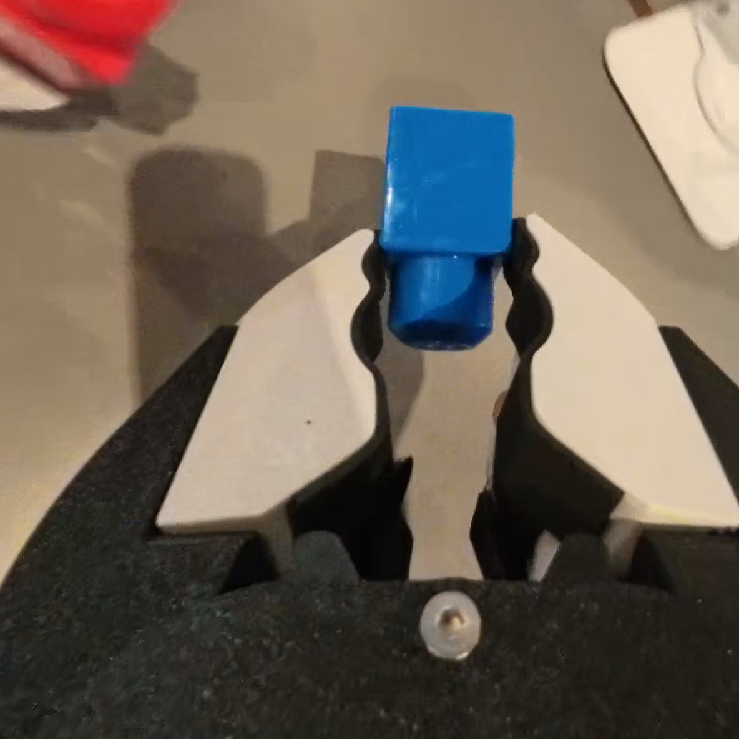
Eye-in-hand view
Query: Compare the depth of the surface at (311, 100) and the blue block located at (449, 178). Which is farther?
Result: surface at (311, 100)
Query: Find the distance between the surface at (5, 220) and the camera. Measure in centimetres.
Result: 19.1
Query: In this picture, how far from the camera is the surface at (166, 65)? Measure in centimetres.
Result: 20.8
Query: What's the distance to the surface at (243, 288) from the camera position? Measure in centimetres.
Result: 21.3
